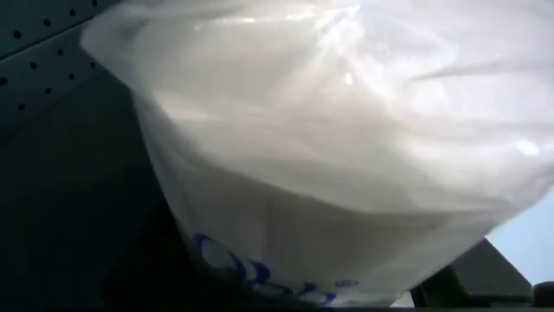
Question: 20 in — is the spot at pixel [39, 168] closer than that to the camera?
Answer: Yep

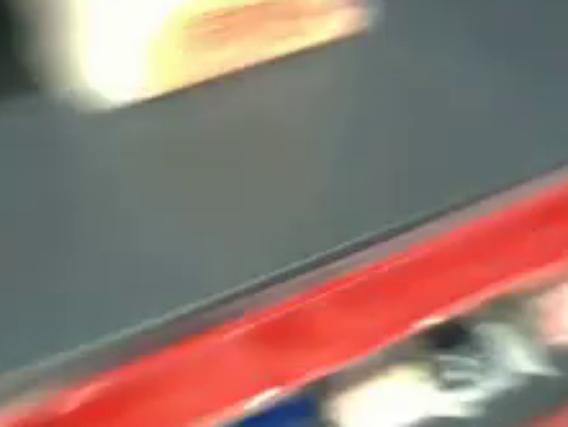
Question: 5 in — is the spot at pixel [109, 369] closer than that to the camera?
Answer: Nope

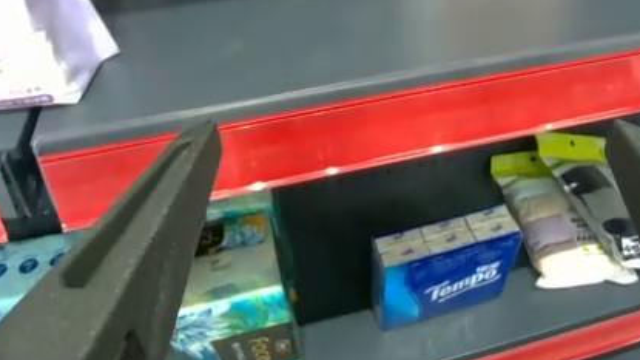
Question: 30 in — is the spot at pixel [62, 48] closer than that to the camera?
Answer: Yep

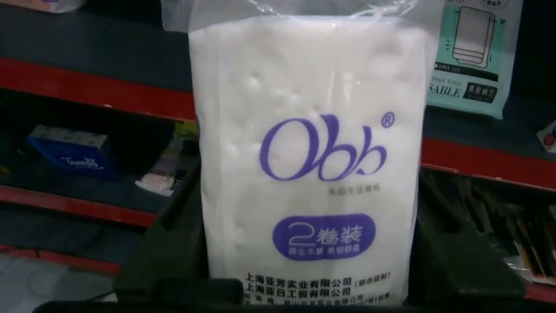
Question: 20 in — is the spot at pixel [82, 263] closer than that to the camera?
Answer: Nope

